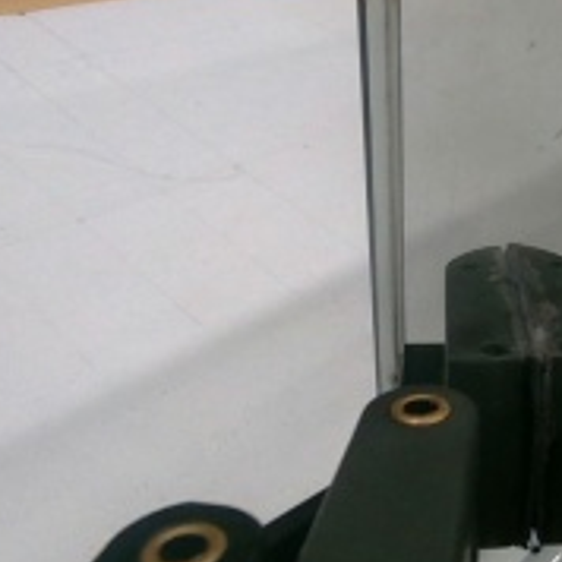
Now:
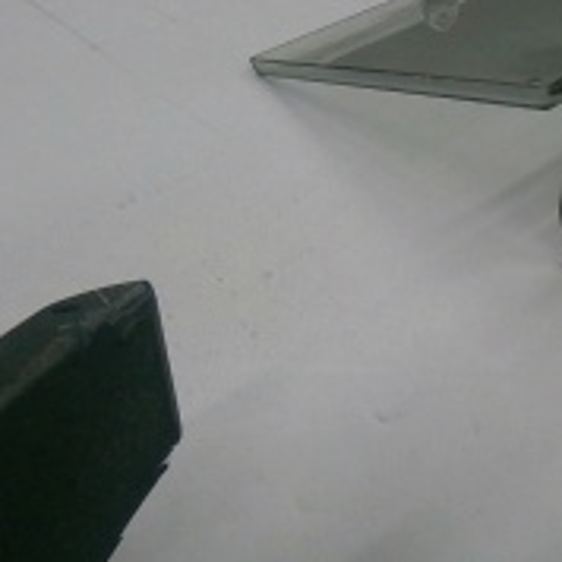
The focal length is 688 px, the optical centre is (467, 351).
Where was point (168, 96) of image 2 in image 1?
out of view
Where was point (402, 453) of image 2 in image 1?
out of view
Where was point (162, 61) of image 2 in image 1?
out of view
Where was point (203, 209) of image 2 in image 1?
out of view
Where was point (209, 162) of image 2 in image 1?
out of view
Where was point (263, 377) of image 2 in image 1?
out of view
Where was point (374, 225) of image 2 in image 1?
out of view
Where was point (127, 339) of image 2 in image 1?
on the gripper
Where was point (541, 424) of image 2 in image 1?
out of view
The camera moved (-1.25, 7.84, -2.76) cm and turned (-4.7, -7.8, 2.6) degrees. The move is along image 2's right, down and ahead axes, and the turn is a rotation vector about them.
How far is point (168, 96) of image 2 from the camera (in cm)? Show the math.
Match in image 1: out of view, so can't triangulate
Depth ~ 21.4 cm
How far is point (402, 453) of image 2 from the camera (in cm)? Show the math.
Match in image 1: out of view, so can't triangulate
Depth ~ 13.7 cm
